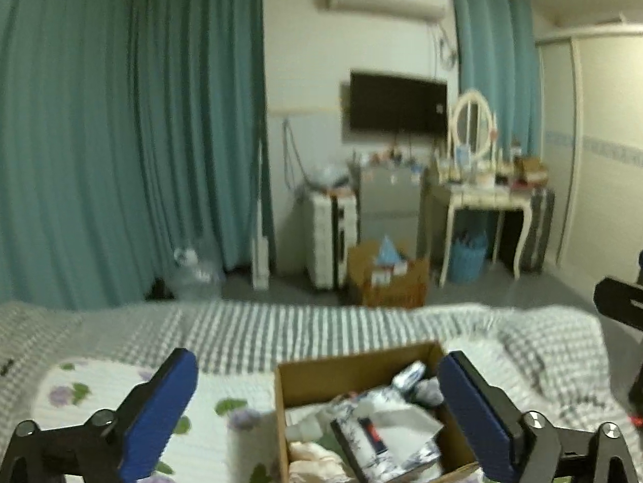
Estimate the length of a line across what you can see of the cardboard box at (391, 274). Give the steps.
Physical span: about 47.2 cm
Edge pixels: (347, 272), (430, 276)
Span in the image = sqrt((430 - 347)^2 + (276 - 272)^2) = 83 px
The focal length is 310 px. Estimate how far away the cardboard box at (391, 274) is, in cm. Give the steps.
Distance from the camera = focal length * physical span / span in the image = 310 * 47.2 / 83 = 176.3 cm
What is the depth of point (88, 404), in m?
0.311
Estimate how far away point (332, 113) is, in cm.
192.7
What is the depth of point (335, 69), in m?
1.806
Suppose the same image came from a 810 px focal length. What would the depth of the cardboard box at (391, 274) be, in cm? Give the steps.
Distance from the camera = focal length * physical span / span in the image = 810 * 47.2 / 83 = 460.6 cm
